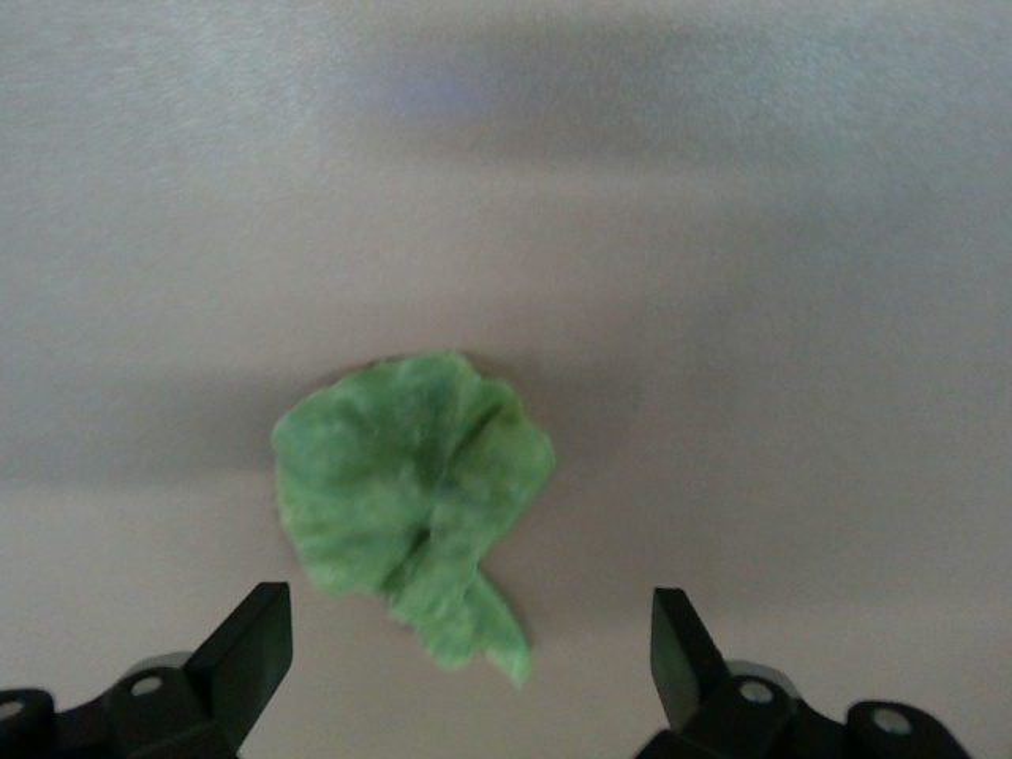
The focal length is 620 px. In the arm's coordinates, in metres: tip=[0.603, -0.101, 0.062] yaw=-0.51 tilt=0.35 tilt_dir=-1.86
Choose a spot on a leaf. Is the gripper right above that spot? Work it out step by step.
Leaf: at (413, 459)
Spot straight below the gripper: (468, 508)
Error right in the image ≈ -0.018 m
Error up in the image ≈ 0.015 m
Image right, in the arm's axes = (cos(yaw), sin(yaw)) = (cos(-0.51), sin(-0.51)) = (0.873, -0.488)
Image up, in the arm's axes = (-sin(yaw), cos(yaw)) = (0.488, 0.873)
Move = error right × image right + error up × image up = -0.018 × (0.873, -0.488) + 0.015 × (0.488, 0.873) = (-0.008, 0.022) m
New position = tip + move = (0.603, -0.101) + (-0.008, 0.022) = (0.595, -0.079) m
Length of the move = √((-0.008)² + 0.022²) = 0.023 m
Lined up (within 0.02 m)? 0.023 ≥ 0.02, so no
